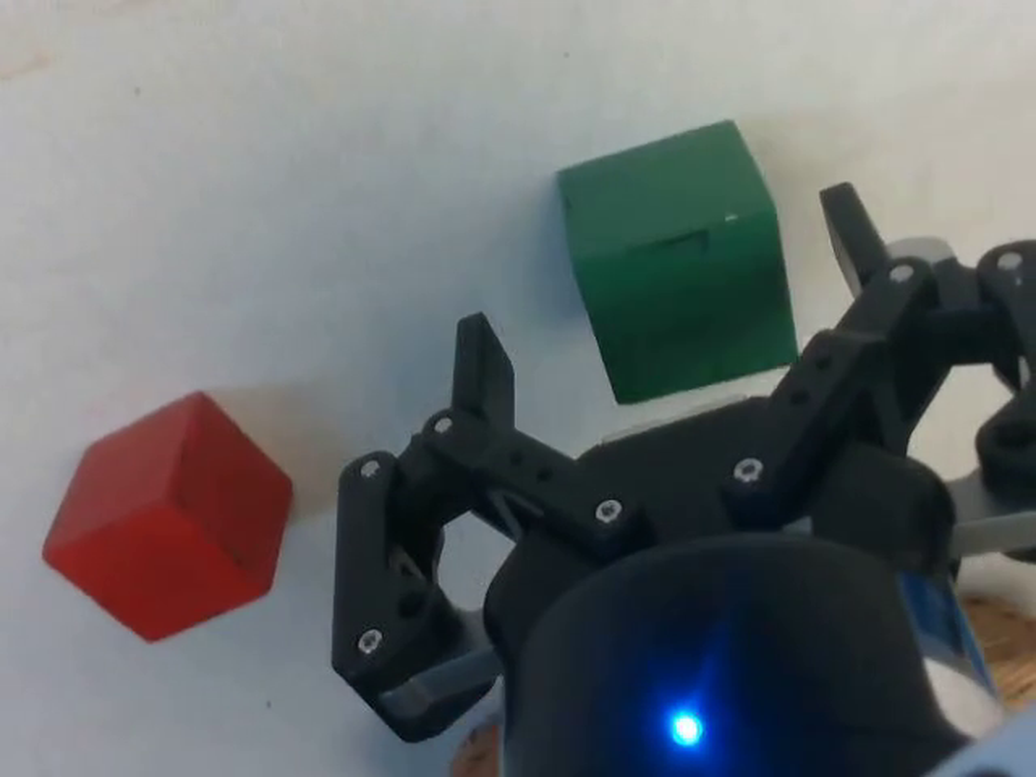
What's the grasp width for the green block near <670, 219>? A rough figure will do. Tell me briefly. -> Somewhere near 5 centimetres.
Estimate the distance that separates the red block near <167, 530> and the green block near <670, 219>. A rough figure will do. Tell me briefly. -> It's about 17 centimetres.
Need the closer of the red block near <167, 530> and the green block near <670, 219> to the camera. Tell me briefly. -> I'd say the green block.
